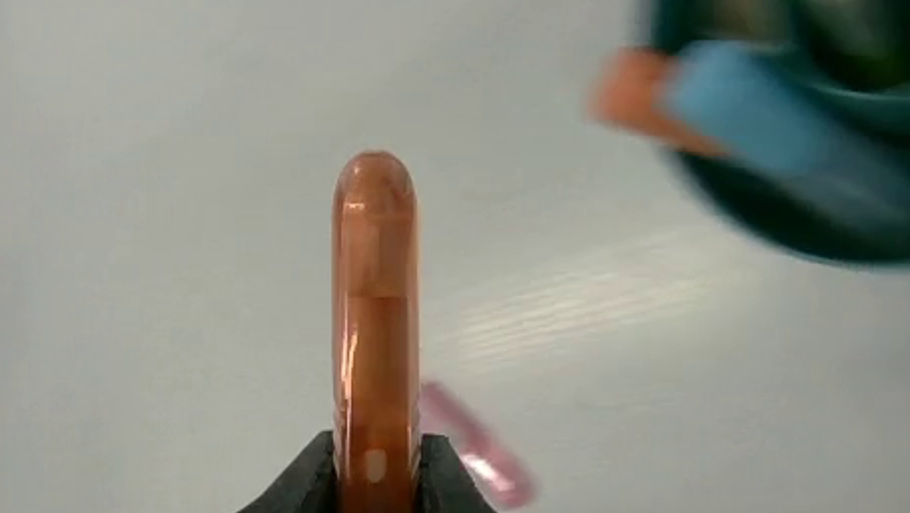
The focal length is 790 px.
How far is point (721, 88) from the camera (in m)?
0.209
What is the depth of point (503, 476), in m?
0.399
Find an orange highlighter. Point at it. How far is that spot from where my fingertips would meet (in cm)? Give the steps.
Where the fingertips would meet: pixel (381, 454), depth ≈ 14.9 cm
Orange highlighter: pixel (376, 204), depth ≈ 10.8 cm
Ahead = object depth − fingertip depth = 10.8 − 14.9 = -4.1 cm
Right of the fingertips ≈ 0.1 cm
Down from the fingertips ≈ -4.0 cm
Total distance = √(ahead² + right² + down²) = √((-4.1)² + 0.1² + (-4.0)²) = 5.7 cm
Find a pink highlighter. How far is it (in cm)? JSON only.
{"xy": [499, 474], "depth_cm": 40.0}
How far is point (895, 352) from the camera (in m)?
0.298
